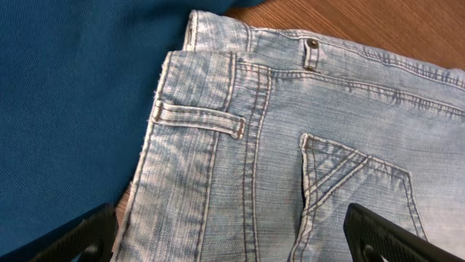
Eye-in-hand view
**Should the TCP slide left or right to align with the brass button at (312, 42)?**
right

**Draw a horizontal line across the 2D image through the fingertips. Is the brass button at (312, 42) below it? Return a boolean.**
false

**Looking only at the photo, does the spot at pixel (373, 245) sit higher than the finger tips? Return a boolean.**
false

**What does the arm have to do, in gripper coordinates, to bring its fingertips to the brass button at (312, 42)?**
right by 0.066 m, then up by 0.053 m, then forward by 0.135 m

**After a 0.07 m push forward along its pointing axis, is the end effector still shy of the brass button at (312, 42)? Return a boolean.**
true

